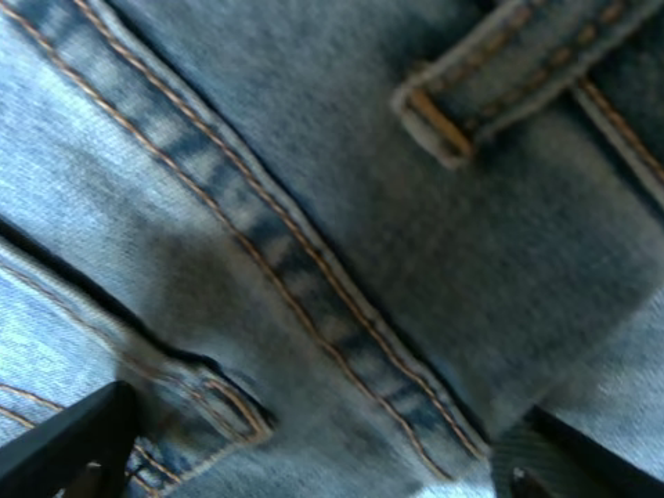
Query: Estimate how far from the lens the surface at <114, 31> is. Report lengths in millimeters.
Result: around 69 millimeters
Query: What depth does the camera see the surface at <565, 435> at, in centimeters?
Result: around 7.3 centimeters
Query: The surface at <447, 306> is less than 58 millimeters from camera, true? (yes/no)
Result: no
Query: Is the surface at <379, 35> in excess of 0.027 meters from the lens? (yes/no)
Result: yes
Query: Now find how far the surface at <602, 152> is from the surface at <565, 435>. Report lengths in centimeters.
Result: around 4.5 centimeters
